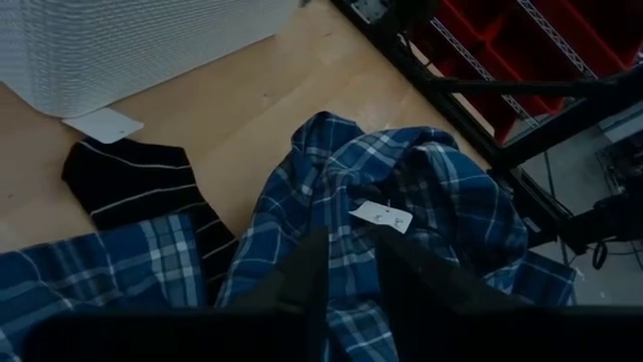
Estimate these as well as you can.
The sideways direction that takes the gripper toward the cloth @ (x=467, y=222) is right.
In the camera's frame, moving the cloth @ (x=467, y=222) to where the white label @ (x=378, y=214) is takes 7.0 cm left, 0.8 cm up and 2.2 cm back.
